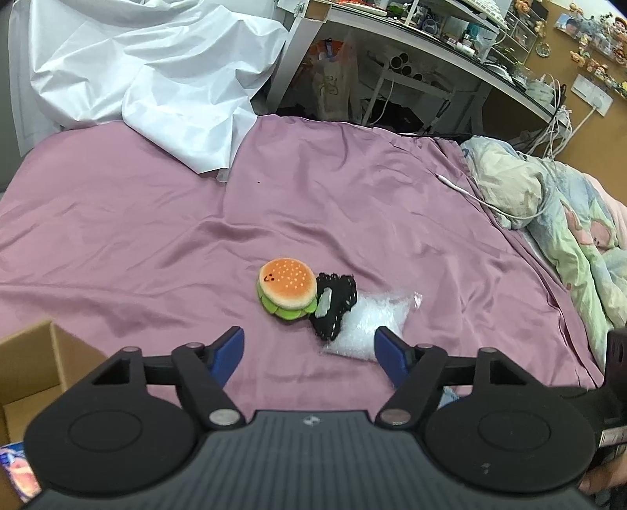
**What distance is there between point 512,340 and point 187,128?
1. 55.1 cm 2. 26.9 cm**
1

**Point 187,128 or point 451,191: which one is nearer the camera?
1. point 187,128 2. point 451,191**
1

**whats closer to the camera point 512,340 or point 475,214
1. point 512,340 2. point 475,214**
1

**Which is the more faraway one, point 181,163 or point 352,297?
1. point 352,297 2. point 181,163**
2

